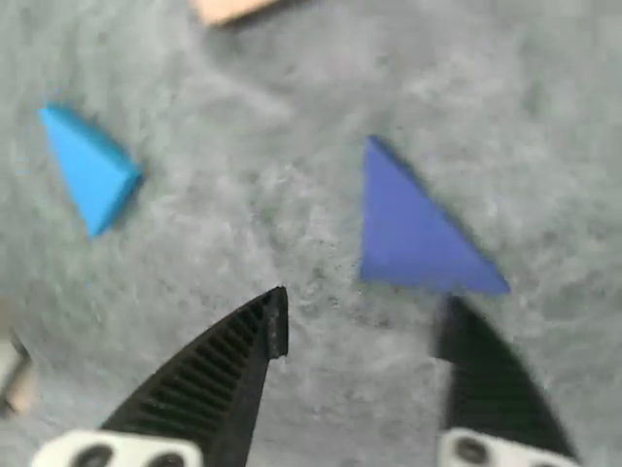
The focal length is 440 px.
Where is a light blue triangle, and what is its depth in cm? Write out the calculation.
Location: (92, 175)
Endpoints: (71, 108), (121, 214)
Size in the image = √((121 - 71)² + (214 - 108)²) = 117 px
Real size ≈ 3.8 cm
Depth = focal length × real size / size in the image = 440 × 3.8 / 117 = 14.3 cm
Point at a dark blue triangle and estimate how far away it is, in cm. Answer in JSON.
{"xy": [414, 234], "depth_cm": 14.3}
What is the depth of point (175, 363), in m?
0.095
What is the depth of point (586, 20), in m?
0.112
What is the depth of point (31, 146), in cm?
15.0
